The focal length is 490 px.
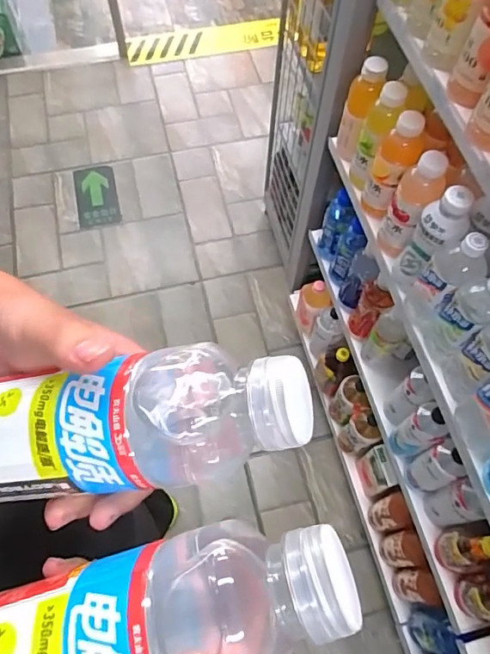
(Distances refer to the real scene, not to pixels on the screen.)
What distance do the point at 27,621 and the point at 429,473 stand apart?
83.1cm

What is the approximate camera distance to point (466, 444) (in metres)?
0.73

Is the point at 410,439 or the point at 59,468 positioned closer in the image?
the point at 59,468

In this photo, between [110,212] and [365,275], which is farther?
[110,212]

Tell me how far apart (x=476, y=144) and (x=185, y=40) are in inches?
80.08

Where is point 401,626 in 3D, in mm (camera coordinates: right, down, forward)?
(378, 722, 1188)

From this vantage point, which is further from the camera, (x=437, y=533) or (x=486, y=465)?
(x=437, y=533)

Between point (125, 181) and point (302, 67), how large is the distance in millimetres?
932

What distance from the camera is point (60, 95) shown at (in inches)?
77.52

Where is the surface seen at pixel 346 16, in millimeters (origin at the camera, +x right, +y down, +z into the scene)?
(179, -550, 875)

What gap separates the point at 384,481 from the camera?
3.726 ft

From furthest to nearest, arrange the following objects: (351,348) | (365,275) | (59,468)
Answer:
(351,348)
(365,275)
(59,468)

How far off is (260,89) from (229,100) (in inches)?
5.94

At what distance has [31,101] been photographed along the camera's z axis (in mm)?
1991

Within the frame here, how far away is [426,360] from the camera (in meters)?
0.82

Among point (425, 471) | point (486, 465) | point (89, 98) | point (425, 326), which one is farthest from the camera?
point (89, 98)

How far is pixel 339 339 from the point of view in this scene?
129.0cm

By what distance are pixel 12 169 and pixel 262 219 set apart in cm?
100.0

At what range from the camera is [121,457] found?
0.688 feet

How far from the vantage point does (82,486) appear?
226 millimetres

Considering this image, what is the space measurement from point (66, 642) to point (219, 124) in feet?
6.64

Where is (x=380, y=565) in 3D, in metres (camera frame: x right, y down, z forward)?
(0.342, 0.602, 1.243)

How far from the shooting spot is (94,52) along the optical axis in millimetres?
2211
